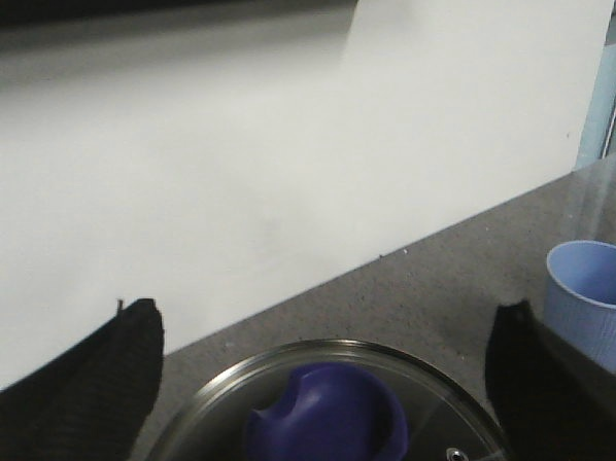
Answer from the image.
> The light blue ribbed cup at (603, 288) closer than 98 cm to the fingertips? Answer in JSON.
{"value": true}
